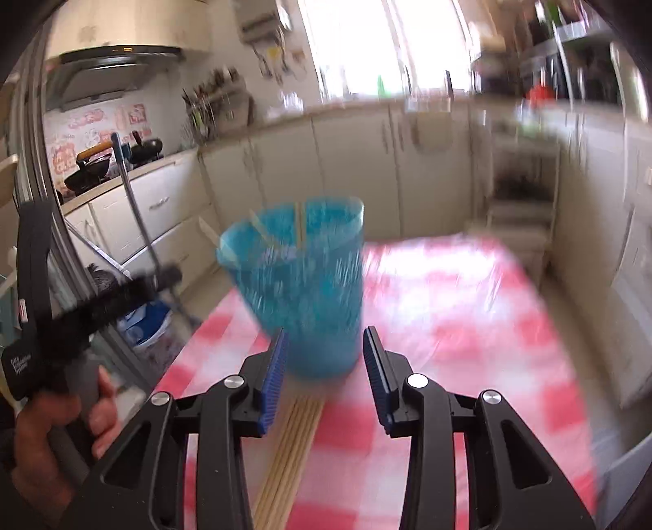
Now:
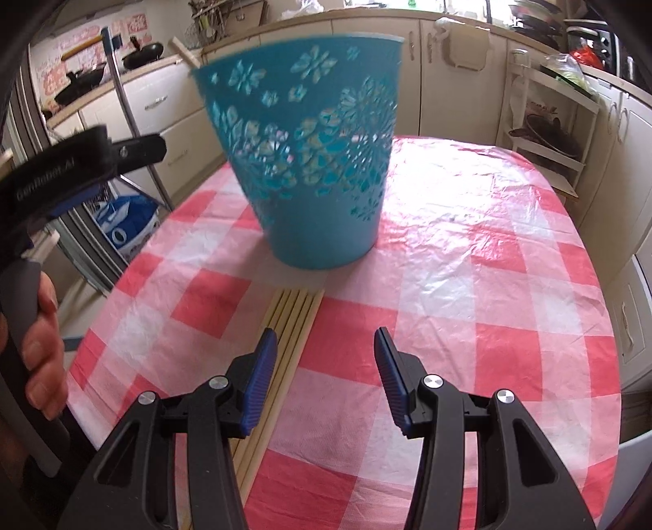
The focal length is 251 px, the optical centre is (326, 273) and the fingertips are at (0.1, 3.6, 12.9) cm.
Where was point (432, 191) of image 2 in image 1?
[405, 299]
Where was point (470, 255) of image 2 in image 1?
[436, 350]
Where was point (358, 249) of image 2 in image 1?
[348, 360]
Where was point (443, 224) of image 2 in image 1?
[415, 326]
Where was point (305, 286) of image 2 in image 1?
[312, 395]
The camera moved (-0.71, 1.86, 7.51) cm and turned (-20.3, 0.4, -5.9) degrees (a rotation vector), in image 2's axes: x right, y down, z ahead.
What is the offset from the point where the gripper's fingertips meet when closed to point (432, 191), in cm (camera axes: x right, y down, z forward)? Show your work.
Match in image 1: (405, 299)
Lens distortion: too large to triangulate
Estimated depth ≈ 23.9 cm
Right of the camera ≈ 11.2 cm
Down from the camera ≈ -8.6 cm
Offset = (right, down, depth) - fingertips = (11.2, -8.6, 23.9) - (0.1, 3.6, 12.9) = (11.1, -12.2, 11.0) cm
If I closed now, would that point be between the fingertips? no
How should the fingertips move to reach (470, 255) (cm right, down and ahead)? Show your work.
Match in image 1: (436, 350)
Lens distortion: too large to triangulate
Estimated depth ≈ 18.0 cm
Right of the camera ≈ 11.8 cm
Down from the camera ≈ -1.4 cm
Offset = (right, down, depth) - fingertips = (11.8, -1.4, 18.0) - (0.1, 3.6, 12.9) = (11.7, -5.0, 5.1) cm
If I closed now, would that point be between the fingertips? no
